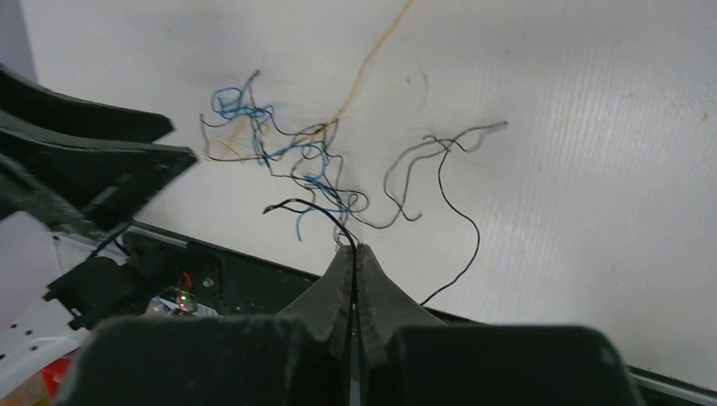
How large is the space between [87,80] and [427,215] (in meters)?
0.526

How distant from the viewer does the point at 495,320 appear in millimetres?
380

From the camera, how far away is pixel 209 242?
0.519m

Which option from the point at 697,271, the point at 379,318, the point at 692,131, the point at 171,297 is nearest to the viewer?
the point at 379,318

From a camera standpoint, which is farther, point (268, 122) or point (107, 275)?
point (107, 275)

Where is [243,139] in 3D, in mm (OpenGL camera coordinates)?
(-141, 82, -443)

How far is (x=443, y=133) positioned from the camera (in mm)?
347

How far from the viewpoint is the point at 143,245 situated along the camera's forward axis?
569mm

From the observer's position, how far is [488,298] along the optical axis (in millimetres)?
376

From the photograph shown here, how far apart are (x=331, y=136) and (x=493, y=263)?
212 mm

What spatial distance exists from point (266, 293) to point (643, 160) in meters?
0.439

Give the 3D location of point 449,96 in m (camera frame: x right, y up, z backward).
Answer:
(0.083, 0.101, -0.335)

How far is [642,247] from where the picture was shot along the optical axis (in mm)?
307

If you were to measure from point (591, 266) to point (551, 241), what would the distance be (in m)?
0.039

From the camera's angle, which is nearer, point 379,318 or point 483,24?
point 379,318

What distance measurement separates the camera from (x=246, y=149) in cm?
44.6

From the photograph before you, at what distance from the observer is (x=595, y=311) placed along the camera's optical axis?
33.7 cm

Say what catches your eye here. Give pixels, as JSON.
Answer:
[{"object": "thin black cable", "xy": [325, 212]}]
